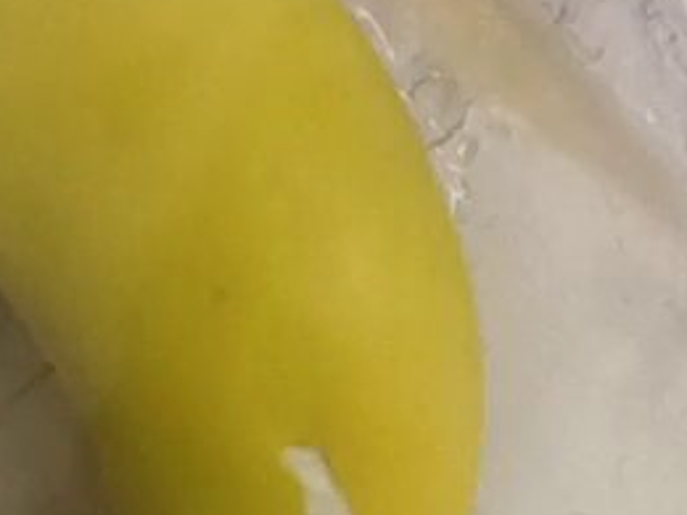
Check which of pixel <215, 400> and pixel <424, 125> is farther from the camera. Pixel <424, 125>
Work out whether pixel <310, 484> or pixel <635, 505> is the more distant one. Pixel <635, 505>
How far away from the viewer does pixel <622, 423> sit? 16.8 cm
